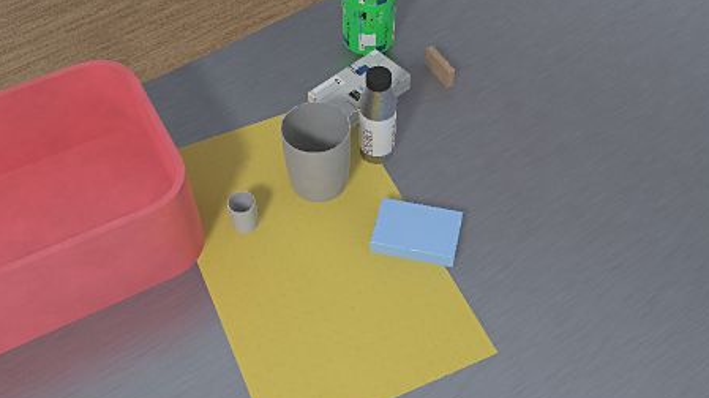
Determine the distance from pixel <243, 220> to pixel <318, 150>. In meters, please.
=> About 0.147m
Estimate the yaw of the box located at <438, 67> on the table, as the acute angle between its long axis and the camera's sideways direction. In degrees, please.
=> About 60 degrees
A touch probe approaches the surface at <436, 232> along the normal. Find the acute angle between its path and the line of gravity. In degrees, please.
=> About 0 degrees
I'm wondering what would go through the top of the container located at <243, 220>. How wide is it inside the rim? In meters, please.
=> About 0.030m
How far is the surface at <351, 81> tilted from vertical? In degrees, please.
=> About 90 degrees
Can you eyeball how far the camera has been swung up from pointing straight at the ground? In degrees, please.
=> About 38 degrees
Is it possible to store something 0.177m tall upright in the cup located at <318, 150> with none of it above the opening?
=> No
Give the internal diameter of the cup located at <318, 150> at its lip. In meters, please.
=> About 0.079m
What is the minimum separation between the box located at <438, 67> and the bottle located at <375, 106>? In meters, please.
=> About 0.129m
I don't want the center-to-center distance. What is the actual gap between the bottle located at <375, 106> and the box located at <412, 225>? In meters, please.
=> About 0.070m
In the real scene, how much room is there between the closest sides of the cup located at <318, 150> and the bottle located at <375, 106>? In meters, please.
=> About 0.025m
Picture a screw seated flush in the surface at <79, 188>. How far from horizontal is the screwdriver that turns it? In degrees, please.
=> About 90 degrees
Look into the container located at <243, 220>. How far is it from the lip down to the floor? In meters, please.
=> About 0.038m
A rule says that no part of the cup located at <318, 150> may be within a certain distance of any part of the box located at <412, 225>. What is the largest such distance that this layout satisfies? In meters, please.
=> About 0.052m
